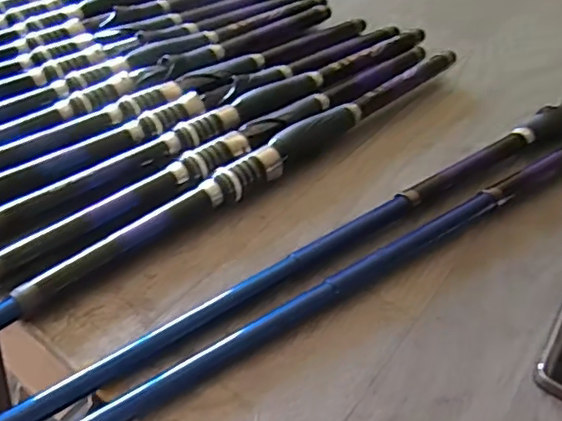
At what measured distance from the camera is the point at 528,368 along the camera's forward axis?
0.403m

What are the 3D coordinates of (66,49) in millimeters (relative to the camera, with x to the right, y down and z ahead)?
(-205, -154, 555)

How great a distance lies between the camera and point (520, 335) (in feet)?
1.388

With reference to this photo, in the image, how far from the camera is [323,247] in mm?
438

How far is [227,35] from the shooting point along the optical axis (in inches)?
24.62

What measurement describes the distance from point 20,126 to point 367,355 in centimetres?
31.8

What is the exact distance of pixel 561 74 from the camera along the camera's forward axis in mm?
735

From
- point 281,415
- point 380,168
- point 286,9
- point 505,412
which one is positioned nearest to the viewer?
point 281,415

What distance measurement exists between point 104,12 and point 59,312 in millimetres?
377

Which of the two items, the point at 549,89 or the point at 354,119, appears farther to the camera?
the point at 549,89

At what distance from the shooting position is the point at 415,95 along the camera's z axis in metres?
0.650

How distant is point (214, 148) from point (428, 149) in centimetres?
21.1

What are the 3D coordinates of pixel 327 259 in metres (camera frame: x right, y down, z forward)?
(0.032, 0.034, 0.430)

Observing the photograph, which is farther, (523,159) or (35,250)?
(523,159)

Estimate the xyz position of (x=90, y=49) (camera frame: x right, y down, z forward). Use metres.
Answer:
(-0.181, -0.154, 0.557)

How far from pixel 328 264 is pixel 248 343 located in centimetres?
8.7

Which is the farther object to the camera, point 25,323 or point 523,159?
point 523,159

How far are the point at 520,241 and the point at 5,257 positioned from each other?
38.7 cm

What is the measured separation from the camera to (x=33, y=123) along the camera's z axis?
0.474 metres

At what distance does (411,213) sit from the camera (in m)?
0.481

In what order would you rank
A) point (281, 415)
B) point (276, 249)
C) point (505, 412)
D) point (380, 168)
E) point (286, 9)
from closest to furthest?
point (281, 415) < point (505, 412) < point (276, 249) < point (380, 168) < point (286, 9)

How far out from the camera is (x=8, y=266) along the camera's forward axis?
1.208 ft

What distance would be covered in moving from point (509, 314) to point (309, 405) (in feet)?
0.554
